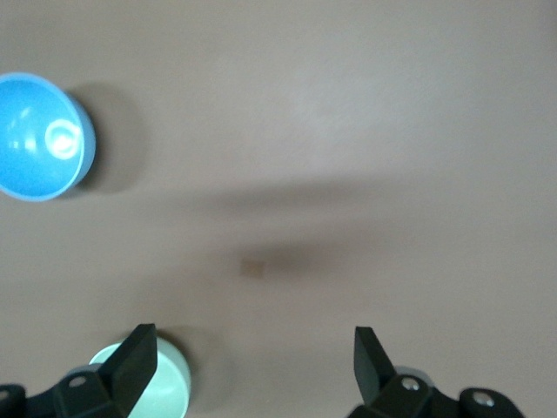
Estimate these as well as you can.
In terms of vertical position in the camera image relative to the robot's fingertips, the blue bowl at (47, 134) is further up.
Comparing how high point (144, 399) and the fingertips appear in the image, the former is lower.
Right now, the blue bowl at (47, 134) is 0.392 m from the gripper tips.
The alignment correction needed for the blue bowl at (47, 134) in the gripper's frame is 0.268 m left and 0.123 m up.
